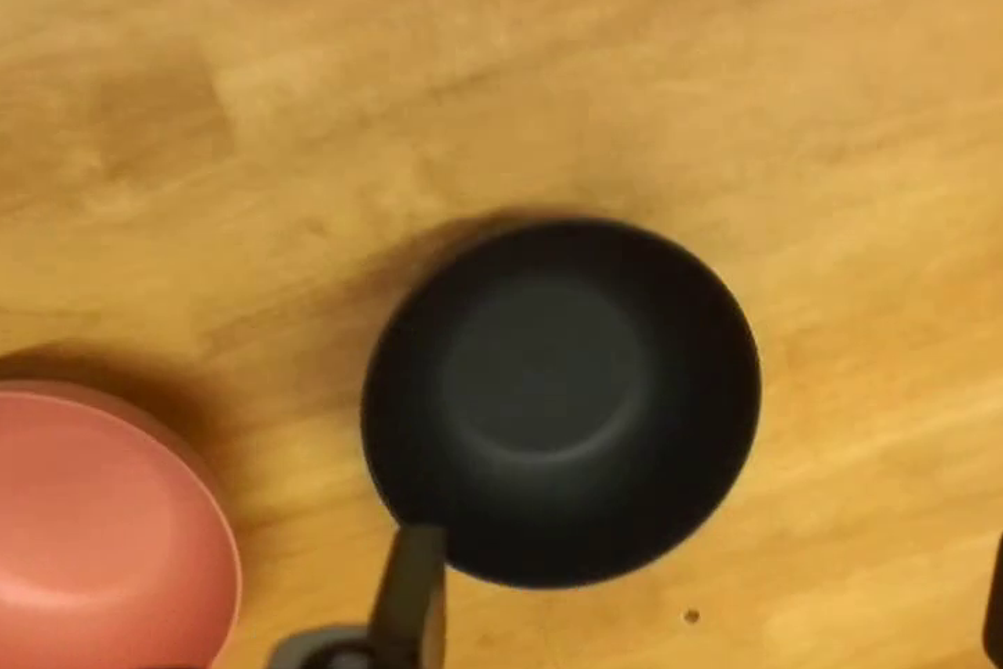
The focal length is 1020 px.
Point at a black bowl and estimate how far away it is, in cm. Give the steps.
Position in the image: (560, 400)
Edges: (420, 283), (704, 521)
Size in the image = sqrt((704 - 420)^2 + (521 - 283)^2) = 371 px
True size: about 16.5 cm
Distance from the camera = focal length * true size / size in the image = 1020 * 16.5 / 371 = 45.4 cm
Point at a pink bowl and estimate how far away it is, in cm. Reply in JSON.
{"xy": [28, 560], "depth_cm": 49.4}
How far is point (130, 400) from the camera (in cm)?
47.2
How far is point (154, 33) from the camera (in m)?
0.411
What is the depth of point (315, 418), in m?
0.488
